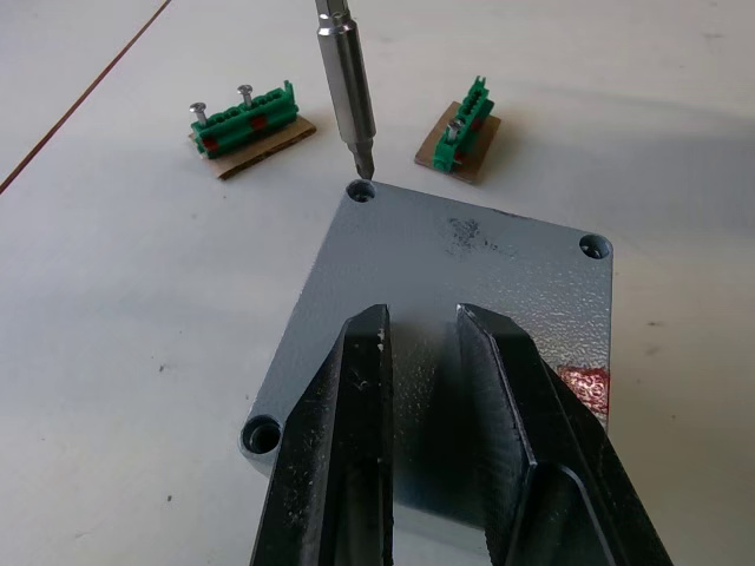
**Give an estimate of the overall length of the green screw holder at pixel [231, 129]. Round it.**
~2 in.

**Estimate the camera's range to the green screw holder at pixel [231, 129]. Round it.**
~8 in.

